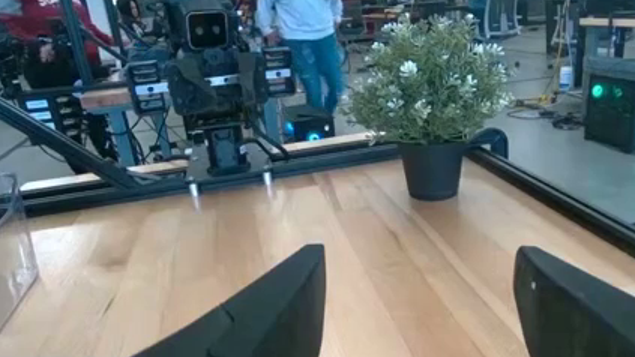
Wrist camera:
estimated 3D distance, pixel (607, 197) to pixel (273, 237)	211.2 centimeters
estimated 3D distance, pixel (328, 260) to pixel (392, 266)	7.0 centimeters
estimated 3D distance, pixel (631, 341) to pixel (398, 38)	52.4 centimeters
